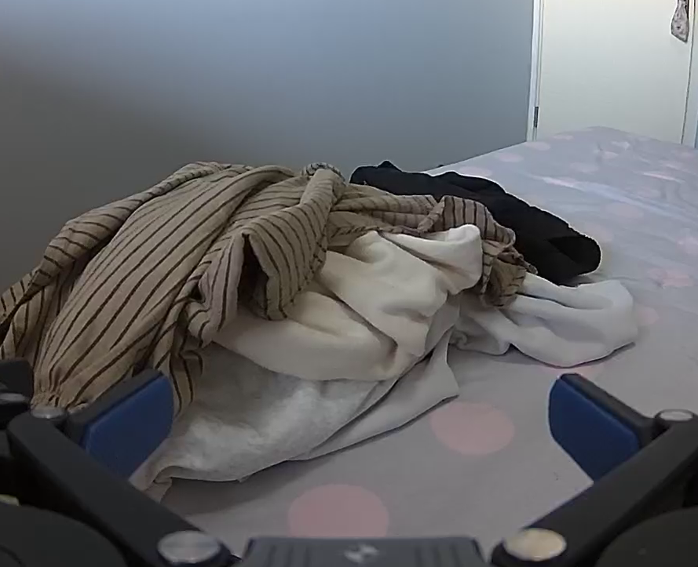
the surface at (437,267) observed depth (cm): 52.3
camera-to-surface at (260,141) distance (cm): 181.3
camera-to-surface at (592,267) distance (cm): 71.4
